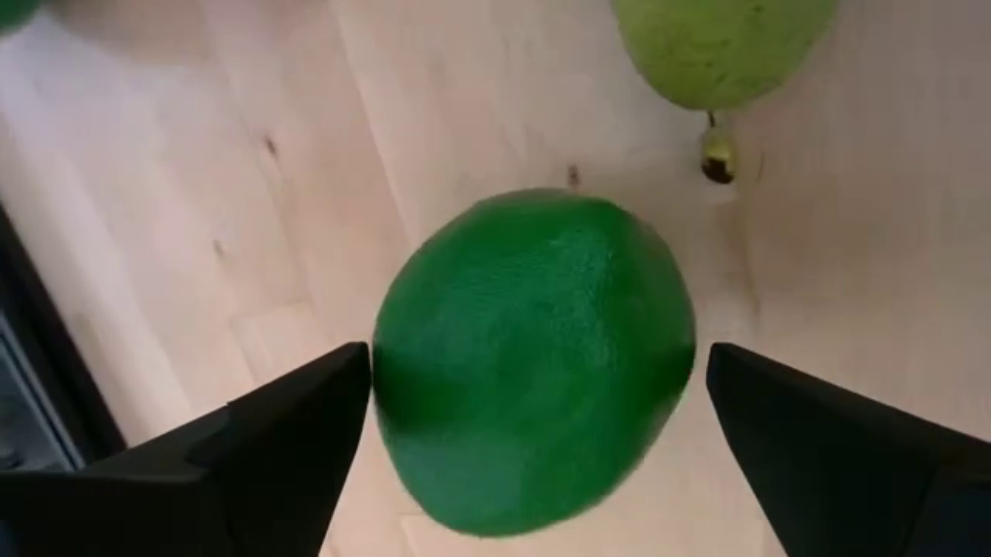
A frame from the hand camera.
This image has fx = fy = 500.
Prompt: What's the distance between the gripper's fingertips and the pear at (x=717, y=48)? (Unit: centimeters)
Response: 6.8 cm

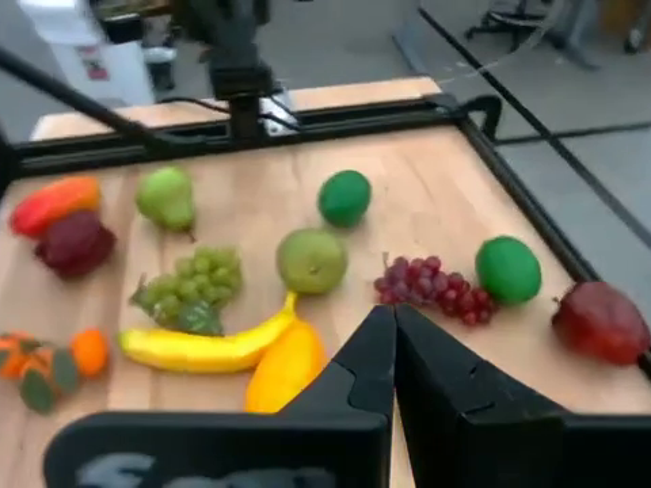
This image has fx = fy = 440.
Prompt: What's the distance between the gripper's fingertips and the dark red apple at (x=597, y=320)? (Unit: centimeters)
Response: 39.0 cm

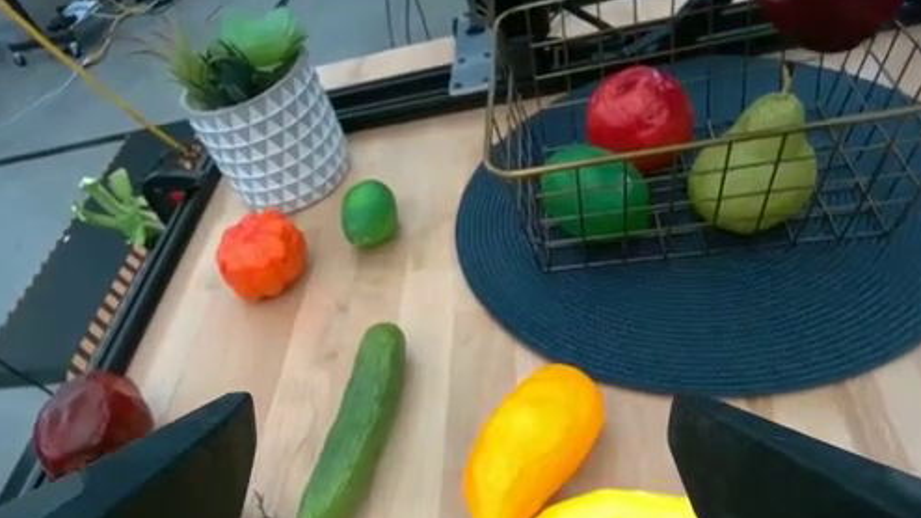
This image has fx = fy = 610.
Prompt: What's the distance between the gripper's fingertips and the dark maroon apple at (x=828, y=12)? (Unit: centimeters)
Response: 34.7 cm

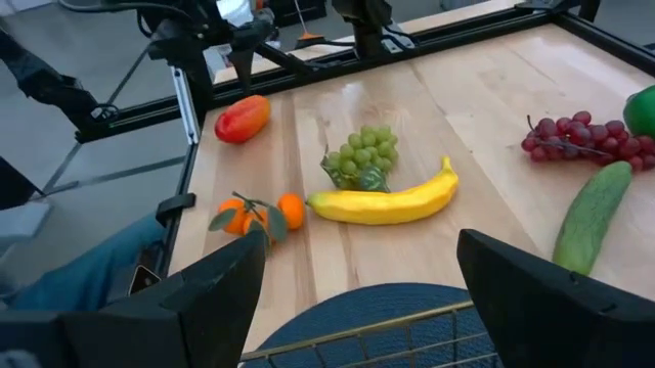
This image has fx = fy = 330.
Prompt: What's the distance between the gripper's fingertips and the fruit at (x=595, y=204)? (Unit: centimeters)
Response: 32.5 cm

